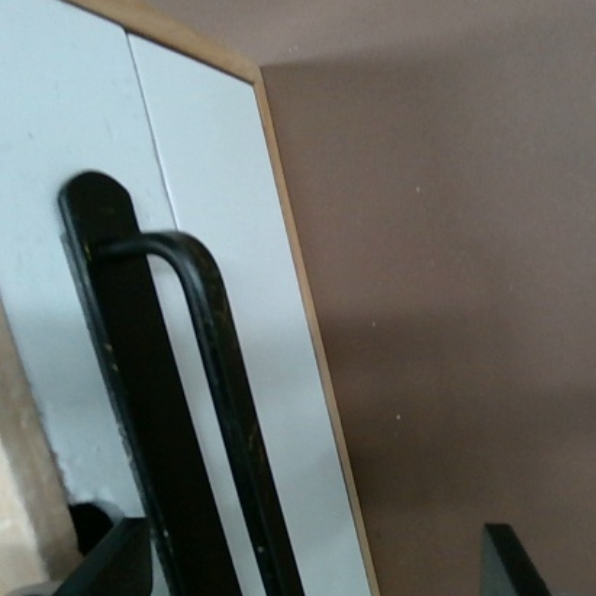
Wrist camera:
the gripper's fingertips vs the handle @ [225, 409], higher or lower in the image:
lower
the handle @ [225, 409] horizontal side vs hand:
left
